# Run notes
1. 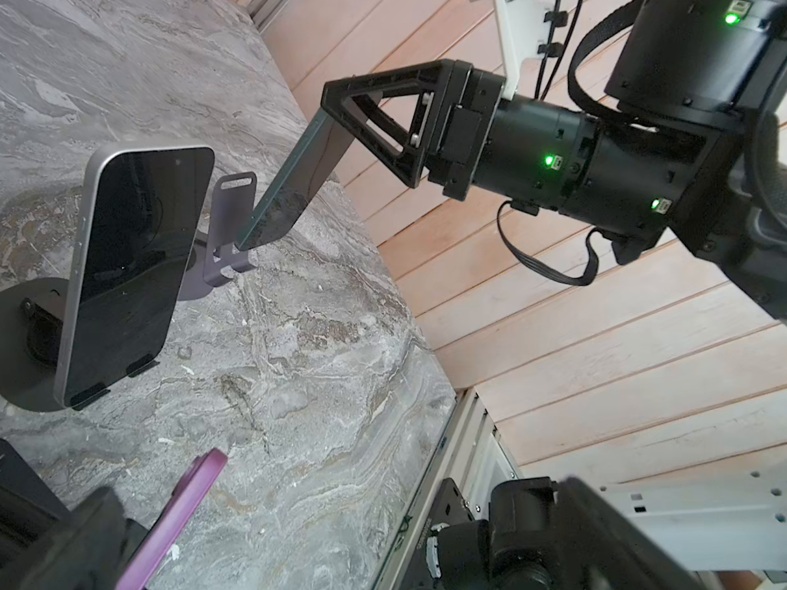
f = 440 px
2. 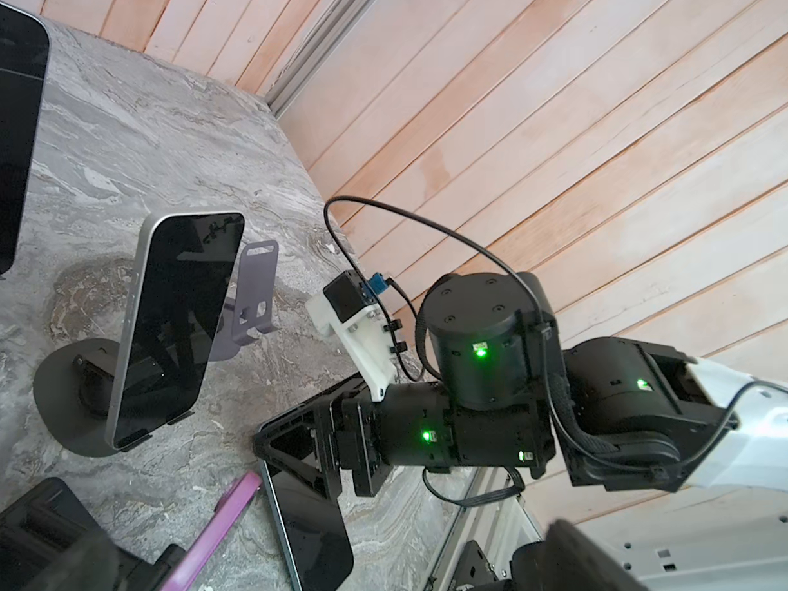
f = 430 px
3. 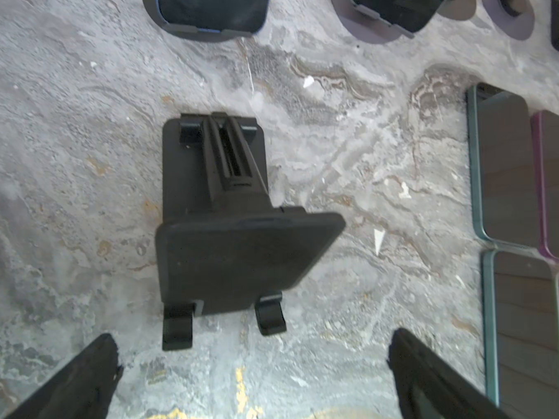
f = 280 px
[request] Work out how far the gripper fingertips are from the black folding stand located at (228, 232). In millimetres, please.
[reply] 39 mm.
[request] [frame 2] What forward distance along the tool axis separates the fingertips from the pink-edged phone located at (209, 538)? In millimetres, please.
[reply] 44 mm.
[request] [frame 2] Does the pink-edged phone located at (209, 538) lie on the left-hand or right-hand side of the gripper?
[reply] Left.
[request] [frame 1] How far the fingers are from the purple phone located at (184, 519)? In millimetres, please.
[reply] 82 mm.
